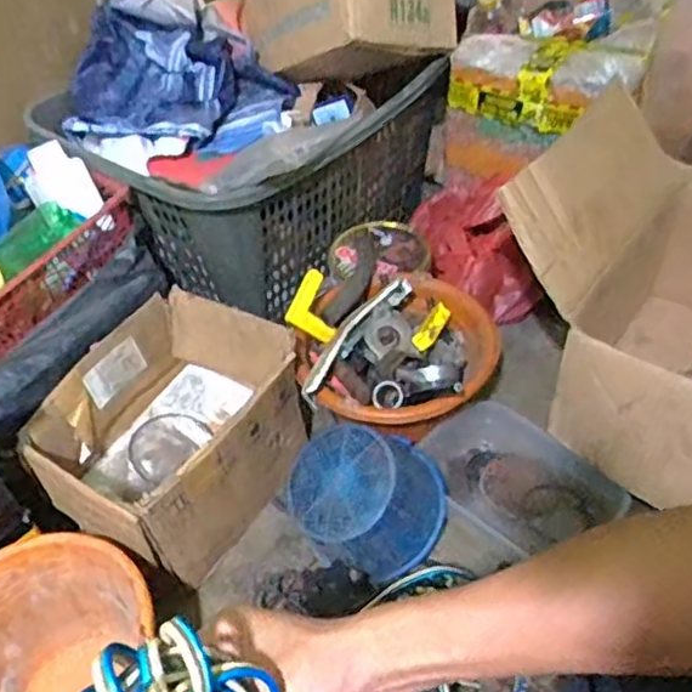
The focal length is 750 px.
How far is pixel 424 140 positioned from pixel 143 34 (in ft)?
1.54

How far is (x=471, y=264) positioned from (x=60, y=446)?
2.054 ft

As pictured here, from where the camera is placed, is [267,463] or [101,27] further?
[101,27]

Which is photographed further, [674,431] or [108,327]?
[108,327]

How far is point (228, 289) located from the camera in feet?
3.49

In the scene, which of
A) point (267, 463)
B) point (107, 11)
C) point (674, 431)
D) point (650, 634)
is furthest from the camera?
point (107, 11)

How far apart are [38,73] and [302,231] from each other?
1.449ft

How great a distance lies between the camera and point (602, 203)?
92.6cm

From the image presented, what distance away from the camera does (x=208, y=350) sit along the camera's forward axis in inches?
39.38

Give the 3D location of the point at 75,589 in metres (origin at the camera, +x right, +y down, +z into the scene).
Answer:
(-0.310, 0.280, 0.835)

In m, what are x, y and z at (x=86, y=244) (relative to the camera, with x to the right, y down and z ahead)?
(-0.326, -0.126, 0.945)

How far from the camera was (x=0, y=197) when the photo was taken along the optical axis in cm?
90.7

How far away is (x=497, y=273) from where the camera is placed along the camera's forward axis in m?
1.13

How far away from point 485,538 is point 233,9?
887 millimetres

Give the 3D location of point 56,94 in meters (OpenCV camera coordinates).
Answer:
(-0.418, -0.362, 1.098)

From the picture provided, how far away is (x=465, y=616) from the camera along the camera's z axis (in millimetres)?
377

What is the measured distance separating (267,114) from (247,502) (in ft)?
1.75

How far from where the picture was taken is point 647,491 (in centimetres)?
87.3

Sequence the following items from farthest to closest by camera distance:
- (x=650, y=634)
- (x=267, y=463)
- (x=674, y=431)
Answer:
(x=267, y=463) → (x=674, y=431) → (x=650, y=634)

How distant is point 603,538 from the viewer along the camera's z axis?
368 millimetres

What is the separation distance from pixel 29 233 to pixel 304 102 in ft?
1.47

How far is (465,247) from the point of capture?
1.14m

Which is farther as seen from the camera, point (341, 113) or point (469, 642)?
point (341, 113)
